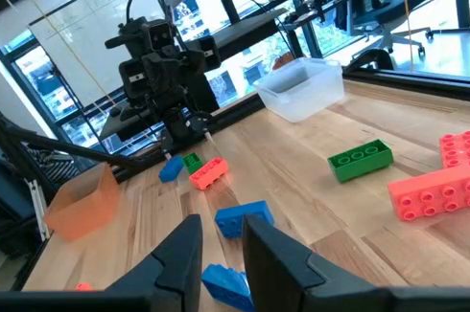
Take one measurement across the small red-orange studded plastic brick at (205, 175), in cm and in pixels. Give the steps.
True size ≈ 6.6 cm
Edge pixels: (194, 184), (225, 161)
Size in the image = √((225 - 194)² + (184 - 161)²) = 39 px
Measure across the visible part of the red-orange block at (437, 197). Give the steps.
True size ≈ 3.5 cm
Edge pixels: (432, 173), (440, 212)
Size in the image = √((440 - 432)² + (212 - 173)²) = 40 px
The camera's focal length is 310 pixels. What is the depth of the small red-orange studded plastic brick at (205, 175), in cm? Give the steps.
Distance = focal length · true size / size in the image = 310 · 6.6 / 39 = 52.5 cm
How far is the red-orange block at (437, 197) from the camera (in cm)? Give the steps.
Distance = focal length · true size / size in the image = 310 · 3.5 / 40 = 27.1 cm
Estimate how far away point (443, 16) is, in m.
2.928
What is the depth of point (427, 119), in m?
0.404
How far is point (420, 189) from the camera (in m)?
0.270
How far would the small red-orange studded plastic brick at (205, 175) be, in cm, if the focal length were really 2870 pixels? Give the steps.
Distance = focal length · true size / size in the image = 2870 · 6.6 / 39 = 485.7 cm
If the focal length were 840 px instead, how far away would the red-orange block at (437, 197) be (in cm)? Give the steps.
Distance = focal length · true size / size in the image = 840 · 3.5 / 40 = 73.5 cm
